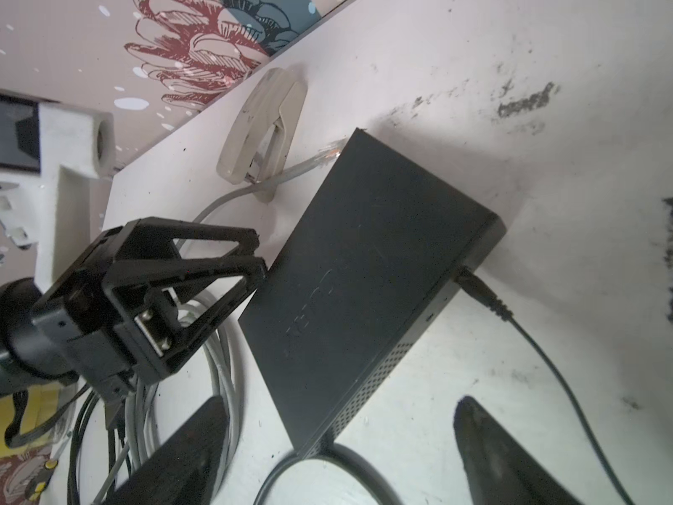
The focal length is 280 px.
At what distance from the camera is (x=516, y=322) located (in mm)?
129

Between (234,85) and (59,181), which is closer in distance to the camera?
(59,181)

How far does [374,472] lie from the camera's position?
6.26 inches

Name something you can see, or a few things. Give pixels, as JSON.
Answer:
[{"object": "thin black power lead", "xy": [480, 289]}]

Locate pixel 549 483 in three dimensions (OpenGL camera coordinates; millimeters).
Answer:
(46, -47, -61)

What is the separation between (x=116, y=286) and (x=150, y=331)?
3.0cm

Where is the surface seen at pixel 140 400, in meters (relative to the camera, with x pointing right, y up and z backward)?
(-0.211, -0.149, -0.311)

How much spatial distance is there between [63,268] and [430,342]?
0.20 m

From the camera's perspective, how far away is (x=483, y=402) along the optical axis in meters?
0.13

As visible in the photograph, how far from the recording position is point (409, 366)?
0.518 feet

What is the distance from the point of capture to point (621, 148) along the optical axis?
117 millimetres

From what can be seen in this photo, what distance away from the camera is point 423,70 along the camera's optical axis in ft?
0.61

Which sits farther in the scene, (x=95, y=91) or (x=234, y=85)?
(x=95, y=91)

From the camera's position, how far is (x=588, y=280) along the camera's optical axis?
4.60 inches

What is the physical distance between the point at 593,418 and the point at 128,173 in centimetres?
72.6

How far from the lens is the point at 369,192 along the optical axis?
0.16m

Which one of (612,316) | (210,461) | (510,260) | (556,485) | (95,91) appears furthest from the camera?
(95,91)

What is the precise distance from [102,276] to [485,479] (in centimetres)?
18.6
